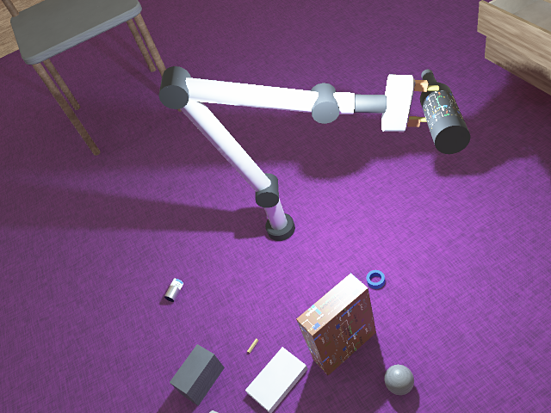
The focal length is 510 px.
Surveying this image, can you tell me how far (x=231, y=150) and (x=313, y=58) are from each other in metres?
0.998

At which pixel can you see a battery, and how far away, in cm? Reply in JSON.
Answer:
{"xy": [173, 290], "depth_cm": 148.9}

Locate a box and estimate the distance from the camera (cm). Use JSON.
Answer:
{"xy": [338, 323], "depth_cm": 113.8}

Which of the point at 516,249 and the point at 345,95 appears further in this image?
the point at 516,249

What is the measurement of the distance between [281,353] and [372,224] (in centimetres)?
47.1

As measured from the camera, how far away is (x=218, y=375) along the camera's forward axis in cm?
131.6

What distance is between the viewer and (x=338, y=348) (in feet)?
3.963

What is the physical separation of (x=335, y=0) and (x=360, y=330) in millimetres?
1707

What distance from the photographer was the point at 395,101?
120.0cm

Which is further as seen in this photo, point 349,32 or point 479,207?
point 349,32

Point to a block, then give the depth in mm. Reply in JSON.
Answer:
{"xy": [197, 374], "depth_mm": 1243}

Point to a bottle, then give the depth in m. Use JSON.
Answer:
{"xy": [443, 117], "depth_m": 1.126}

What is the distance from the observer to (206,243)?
1614 millimetres

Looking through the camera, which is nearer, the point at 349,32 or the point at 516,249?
the point at 516,249

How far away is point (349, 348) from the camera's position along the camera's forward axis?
1.248 meters

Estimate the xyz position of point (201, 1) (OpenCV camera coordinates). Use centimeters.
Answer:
(-39.1, -107.9, 269.1)

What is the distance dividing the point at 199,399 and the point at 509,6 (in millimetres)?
1448

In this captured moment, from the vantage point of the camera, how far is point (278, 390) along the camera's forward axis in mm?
1235

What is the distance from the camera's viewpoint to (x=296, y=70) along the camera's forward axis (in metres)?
2.095

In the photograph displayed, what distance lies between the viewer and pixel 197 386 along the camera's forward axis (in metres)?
1.250

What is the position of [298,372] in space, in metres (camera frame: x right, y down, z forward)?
(0.056, 0.405, 1.252)
